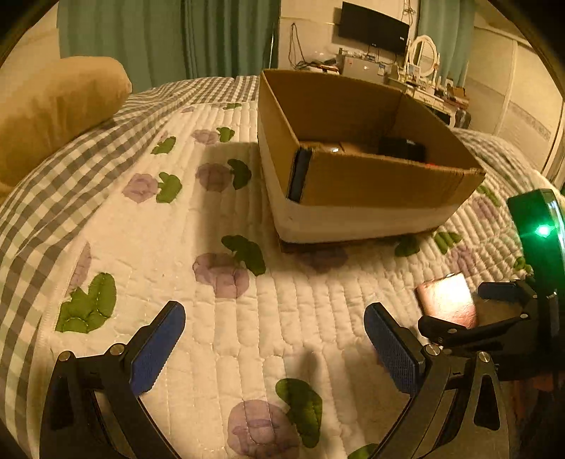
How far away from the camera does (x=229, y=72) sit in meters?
1.66

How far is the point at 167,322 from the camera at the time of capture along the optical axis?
85 mm

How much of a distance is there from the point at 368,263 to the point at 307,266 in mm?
63

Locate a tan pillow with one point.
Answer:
(57, 109)

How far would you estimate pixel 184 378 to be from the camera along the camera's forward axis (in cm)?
9.2

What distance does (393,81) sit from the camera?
1448mm

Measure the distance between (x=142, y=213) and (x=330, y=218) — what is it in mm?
146

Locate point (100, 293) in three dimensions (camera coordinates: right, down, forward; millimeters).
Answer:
(-92, 27, 85)

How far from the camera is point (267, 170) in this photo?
0.18 meters

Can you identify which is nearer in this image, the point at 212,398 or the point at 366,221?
the point at 212,398

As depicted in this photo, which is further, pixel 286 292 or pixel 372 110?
pixel 372 110

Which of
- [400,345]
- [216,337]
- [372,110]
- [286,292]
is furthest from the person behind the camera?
[372,110]

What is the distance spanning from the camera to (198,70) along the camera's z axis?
1591 mm

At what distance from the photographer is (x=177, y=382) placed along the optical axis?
0.286ft

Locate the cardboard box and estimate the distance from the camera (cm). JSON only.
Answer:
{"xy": [371, 184], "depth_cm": 12.4}

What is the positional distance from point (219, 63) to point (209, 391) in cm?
244.0

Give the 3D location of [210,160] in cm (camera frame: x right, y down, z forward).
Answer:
(-7.6, -9.7, 24.0)

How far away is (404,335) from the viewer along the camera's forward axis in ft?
0.24

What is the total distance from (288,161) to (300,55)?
2.24 m
